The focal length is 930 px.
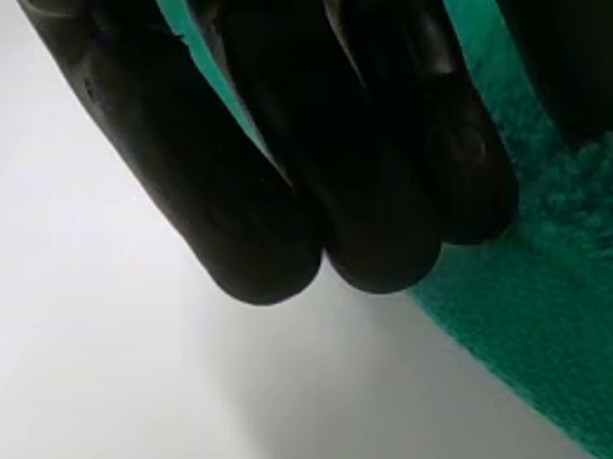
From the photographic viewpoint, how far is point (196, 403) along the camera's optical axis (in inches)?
9.32

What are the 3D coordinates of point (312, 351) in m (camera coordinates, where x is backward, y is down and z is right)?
(-0.222, 0.029, 0.002)

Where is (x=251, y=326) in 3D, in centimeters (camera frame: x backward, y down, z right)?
(-23.9, 2.5, -1.3)

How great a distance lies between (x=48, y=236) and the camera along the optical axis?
32.9 cm

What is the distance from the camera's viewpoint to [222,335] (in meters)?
0.244

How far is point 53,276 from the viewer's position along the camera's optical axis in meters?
0.311

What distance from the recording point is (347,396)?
0.685ft

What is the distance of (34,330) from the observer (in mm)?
300

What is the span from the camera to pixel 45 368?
11.18 inches

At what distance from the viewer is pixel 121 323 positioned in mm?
275

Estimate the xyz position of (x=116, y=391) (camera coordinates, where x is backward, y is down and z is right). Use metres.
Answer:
(-0.258, 0.044, -0.049)

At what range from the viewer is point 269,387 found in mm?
225

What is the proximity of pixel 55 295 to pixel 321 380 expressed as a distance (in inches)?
4.69
